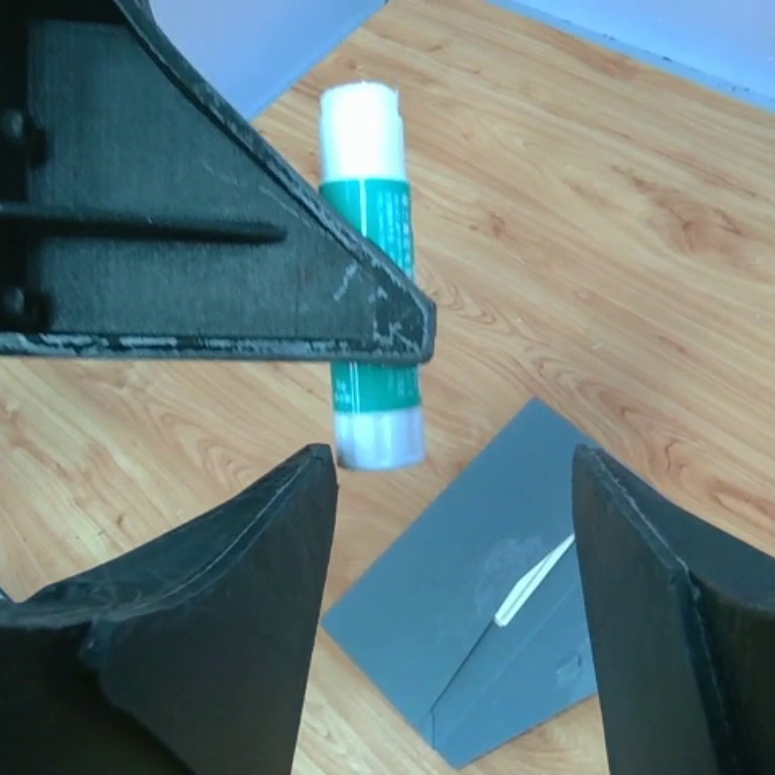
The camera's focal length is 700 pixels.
<question>Need the left-right offset of the glue stick at column 377, row 391 wrt the fingertips. (Unit: centimetres) Answer in a sentence.</question>
<answer>The TCP must translate sideways to align with the glue stick at column 377, row 391, by 1.0 cm left.</answer>
<question>From the tips of the fingers, how far forward along the approach axis is the glue stick at column 377, row 391, in centimetres? Answer in a sentence.</question>
<answer>Along the tool axis, the glue stick at column 377, row 391 sits beyond the tool tip by 0.7 cm.</answer>
<question>The small white cap at column 381, row 436 is how far from the camera, in centimetres? Answer in a sentence.</question>
<answer>Seen from the camera, the small white cap at column 381, row 436 lies at a depth of 14.1 cm.</answer>
